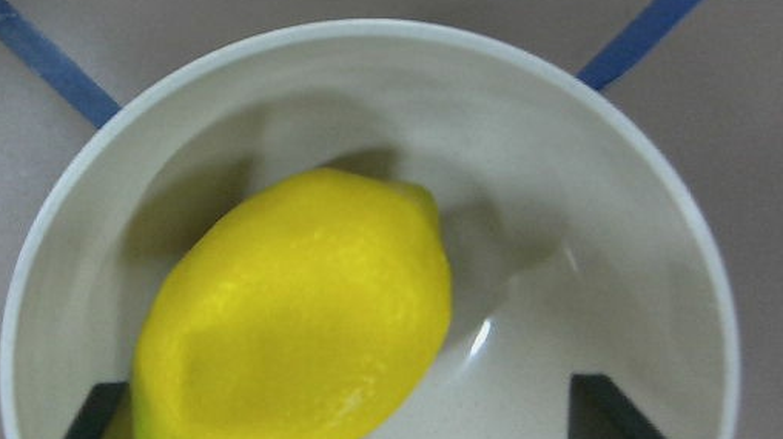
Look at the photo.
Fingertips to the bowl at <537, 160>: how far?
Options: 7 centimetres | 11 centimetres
7 centimetres
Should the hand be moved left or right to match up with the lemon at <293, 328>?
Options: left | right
left
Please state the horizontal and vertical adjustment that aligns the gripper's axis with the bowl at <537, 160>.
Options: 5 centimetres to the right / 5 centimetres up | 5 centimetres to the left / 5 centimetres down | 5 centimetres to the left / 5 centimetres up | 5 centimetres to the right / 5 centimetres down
5 centimetres to the right / 5 centimetres up
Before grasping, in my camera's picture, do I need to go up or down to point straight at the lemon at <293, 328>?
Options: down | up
up
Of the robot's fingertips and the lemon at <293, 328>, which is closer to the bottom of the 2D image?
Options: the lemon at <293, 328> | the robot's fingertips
the robot's fingertips
